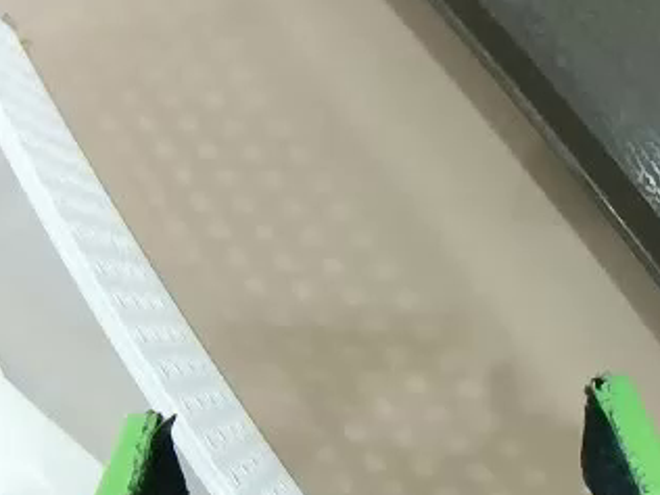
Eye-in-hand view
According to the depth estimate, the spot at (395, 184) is 25.3cm from the camera.
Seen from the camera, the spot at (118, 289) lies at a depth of 21.0cm.
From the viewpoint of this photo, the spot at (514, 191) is 24.6cm away.
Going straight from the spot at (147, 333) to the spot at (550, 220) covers 13.4cm.
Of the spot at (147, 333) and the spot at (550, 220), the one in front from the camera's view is the spot at (147, 333).
